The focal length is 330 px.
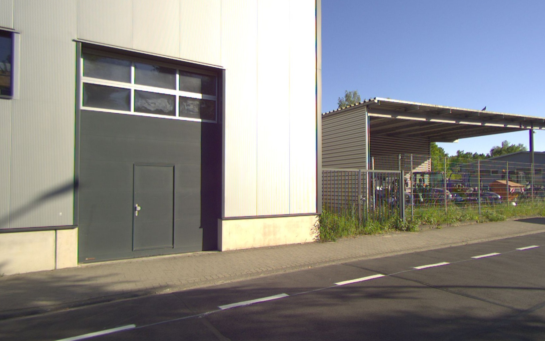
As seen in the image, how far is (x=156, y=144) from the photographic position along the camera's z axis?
7.46m

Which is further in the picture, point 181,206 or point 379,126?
point 379,126

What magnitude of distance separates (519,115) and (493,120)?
1545mm

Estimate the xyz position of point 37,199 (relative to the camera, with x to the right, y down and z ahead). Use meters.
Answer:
(-4.34, 0.51, 6.02)

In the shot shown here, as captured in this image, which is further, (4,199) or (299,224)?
(299,224)

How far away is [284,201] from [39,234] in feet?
17.8

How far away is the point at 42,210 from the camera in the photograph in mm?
6059

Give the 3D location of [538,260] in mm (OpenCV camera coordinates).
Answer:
(5267, 1707, 6507)

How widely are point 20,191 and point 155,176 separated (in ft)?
7.97

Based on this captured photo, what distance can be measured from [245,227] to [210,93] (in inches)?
131

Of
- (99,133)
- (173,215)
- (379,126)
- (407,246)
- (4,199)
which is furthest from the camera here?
(379,126)

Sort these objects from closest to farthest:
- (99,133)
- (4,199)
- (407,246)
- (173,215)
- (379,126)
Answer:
(4,199) < (99,133) < (173,215) < (407,246) < (379,126)

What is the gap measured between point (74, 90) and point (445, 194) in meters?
15.9

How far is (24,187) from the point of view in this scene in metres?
5.95

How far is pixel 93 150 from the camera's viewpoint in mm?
6783

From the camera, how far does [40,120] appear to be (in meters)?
6.11

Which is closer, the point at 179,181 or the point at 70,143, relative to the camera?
the point at 70,143

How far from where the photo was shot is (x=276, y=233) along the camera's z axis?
8685 millimetres

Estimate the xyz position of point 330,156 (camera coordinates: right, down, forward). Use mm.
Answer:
(2740, -617, 15596)

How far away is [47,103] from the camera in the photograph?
20.2ft

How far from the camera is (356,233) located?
1050 centimetres

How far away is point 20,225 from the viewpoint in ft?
19.4

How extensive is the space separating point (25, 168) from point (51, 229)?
1165mm
